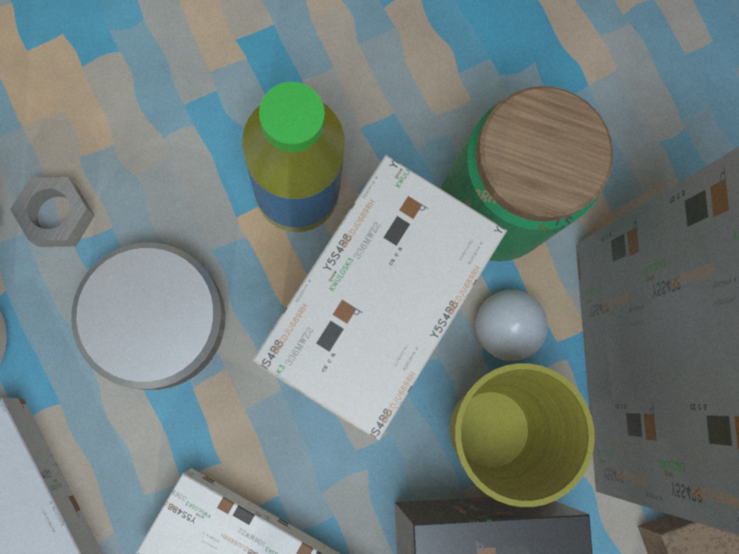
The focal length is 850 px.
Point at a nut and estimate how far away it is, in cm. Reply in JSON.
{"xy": [35, 200], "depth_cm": 51.5}
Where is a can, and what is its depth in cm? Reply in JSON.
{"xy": [148, 317], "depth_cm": 48.7}
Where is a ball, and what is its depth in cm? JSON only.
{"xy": [512, 325], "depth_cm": 49.3}
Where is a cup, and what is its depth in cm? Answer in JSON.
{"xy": [523, 435], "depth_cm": 52.3}
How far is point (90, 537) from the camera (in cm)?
49.2
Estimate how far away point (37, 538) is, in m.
0.462
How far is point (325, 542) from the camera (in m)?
0.509
